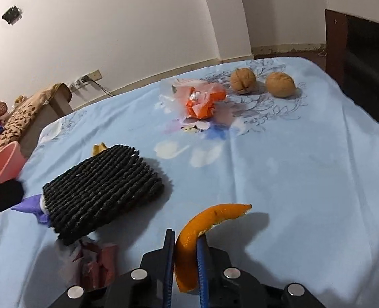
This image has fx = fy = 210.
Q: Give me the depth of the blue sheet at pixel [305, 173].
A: The blue sheet at pixel [305, 173] sits about 14.8 cm away.
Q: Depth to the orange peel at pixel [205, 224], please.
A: Roughly 10.7 cm.
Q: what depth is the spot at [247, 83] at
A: About 23.8 cm.
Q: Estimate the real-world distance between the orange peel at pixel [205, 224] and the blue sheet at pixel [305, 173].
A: approx 9.7 cm
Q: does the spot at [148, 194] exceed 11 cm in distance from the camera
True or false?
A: true
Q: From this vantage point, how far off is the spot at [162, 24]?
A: The spot at [162, 24] sits about 139.1 cm away.
